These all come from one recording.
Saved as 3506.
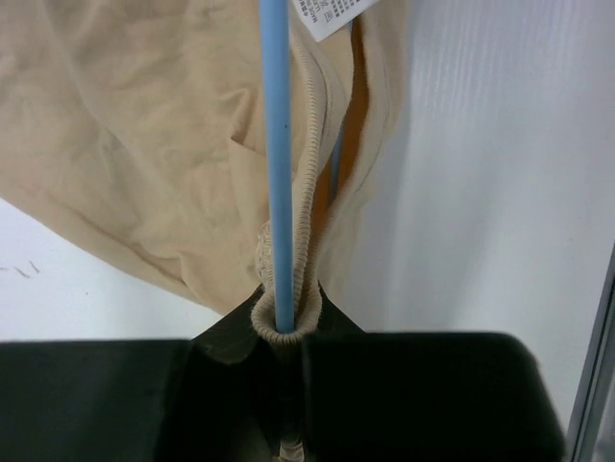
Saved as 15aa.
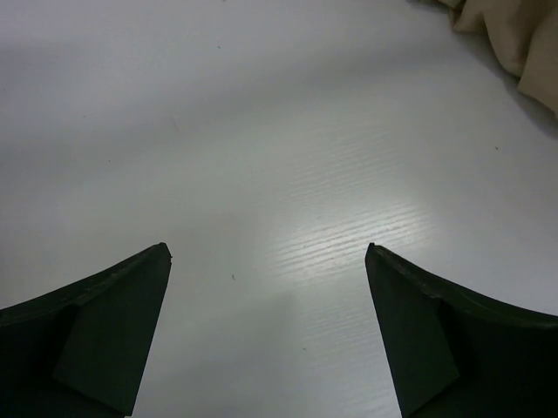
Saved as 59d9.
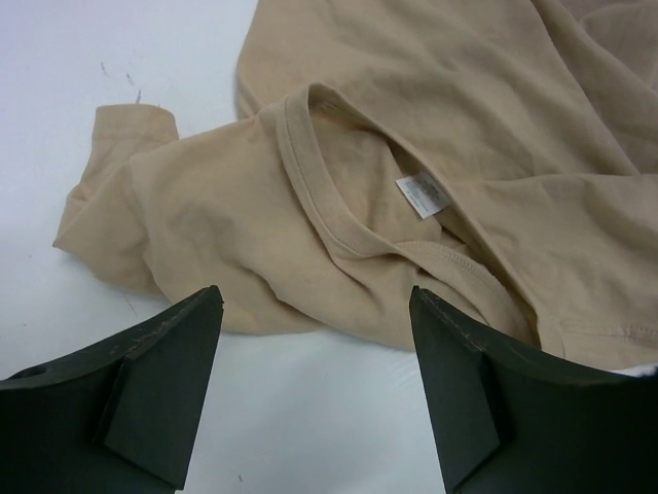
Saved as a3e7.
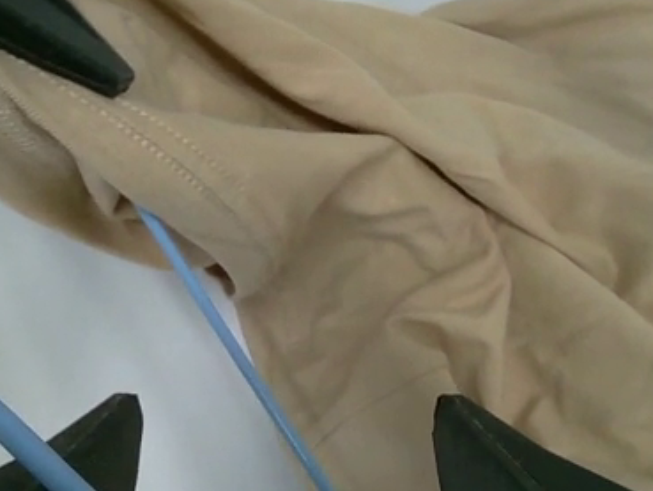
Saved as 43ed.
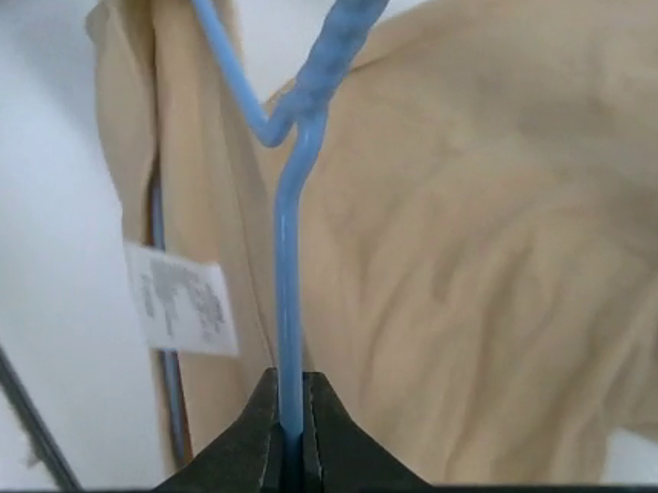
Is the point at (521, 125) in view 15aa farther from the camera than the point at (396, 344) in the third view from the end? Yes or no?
Yes.
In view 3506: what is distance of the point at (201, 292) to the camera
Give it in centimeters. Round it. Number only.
31
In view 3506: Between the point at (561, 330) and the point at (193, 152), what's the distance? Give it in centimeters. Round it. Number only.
30
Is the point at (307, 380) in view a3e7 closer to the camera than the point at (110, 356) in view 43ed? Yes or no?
Yes.
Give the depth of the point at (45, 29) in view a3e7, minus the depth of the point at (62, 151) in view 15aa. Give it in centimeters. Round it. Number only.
-10
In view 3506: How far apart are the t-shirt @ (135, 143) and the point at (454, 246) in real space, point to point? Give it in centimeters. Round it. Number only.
25
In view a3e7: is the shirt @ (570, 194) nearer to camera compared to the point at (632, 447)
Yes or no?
No.
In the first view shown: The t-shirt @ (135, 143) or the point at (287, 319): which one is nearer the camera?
point at (287, 319)
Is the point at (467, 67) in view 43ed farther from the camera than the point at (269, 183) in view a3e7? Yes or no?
Yes.
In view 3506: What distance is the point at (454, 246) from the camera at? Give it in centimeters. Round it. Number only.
27
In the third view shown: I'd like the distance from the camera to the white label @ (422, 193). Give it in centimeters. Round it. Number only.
27
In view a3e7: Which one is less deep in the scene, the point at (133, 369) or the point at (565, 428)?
point at (565, 428)
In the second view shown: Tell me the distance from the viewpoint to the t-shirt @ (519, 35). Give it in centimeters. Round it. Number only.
32
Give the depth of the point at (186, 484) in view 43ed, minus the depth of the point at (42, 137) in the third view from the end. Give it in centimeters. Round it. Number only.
-22
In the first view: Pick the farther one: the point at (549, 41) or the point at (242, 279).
point at (242, 279)
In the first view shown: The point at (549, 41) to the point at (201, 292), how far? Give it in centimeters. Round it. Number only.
30
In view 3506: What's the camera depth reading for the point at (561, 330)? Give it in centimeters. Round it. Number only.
27
